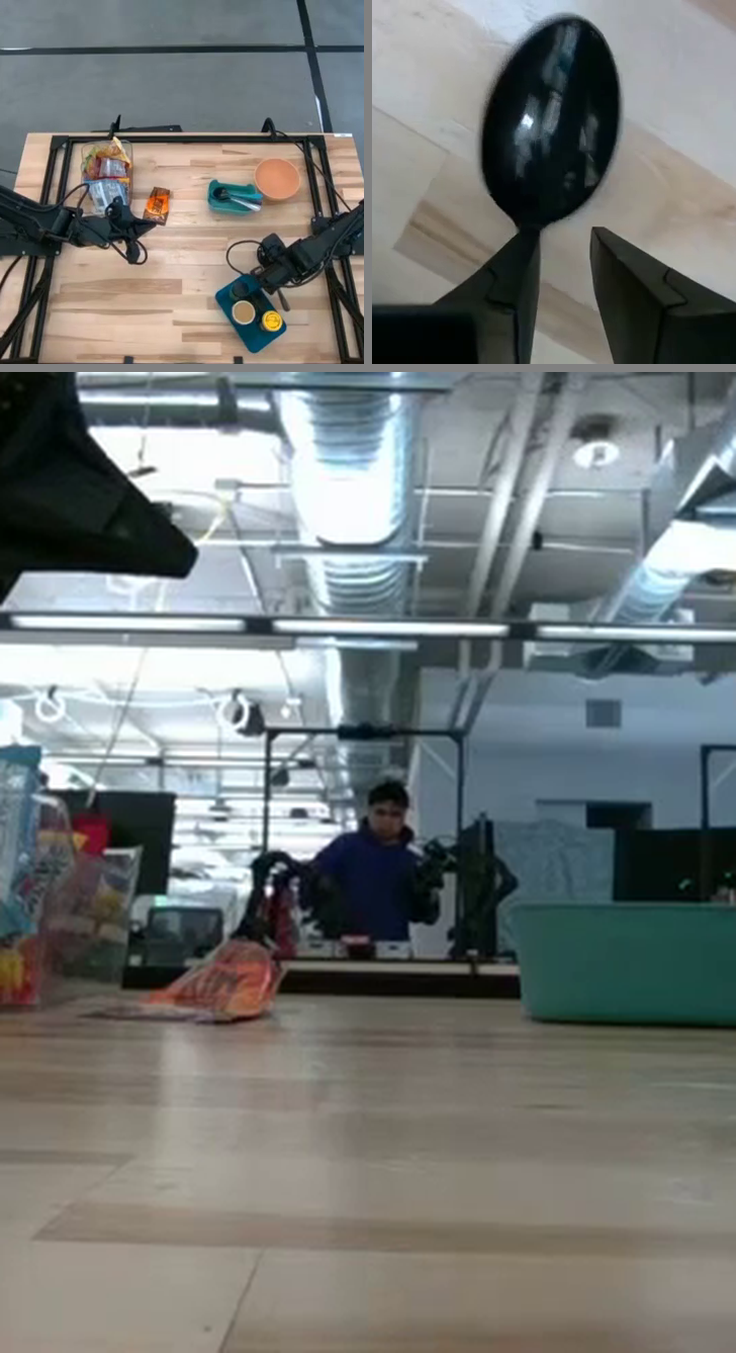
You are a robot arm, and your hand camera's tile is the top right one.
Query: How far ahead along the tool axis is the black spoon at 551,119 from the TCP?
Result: 7 millimeters
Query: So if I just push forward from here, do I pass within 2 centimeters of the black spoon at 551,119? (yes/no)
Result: no
